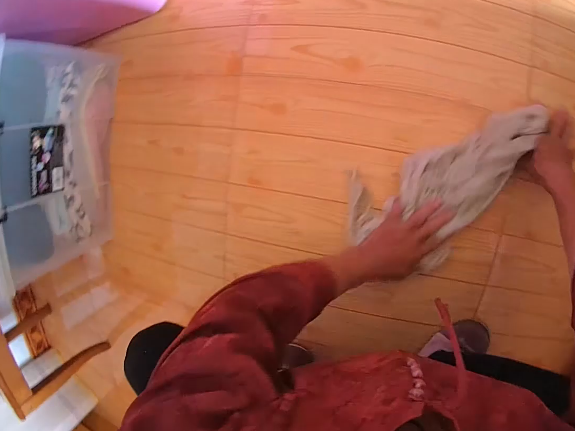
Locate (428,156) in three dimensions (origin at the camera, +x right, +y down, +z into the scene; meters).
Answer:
(0.213, -0.093, 0.456)

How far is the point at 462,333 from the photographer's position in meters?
0.49

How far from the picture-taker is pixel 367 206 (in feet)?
1.73

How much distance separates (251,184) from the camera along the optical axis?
601 millimetres

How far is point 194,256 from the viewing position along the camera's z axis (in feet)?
2.31

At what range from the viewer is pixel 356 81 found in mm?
490

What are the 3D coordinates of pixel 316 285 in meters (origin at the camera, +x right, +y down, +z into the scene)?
(0.035, 0.086, 0.387)

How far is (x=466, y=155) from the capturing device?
0.43 meters

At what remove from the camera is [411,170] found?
0.47 metres

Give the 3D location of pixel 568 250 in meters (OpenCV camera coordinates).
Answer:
(0.334, 0.041, 0.278)

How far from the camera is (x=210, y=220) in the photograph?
2.173 feet

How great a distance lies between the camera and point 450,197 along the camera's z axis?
1.467 feet
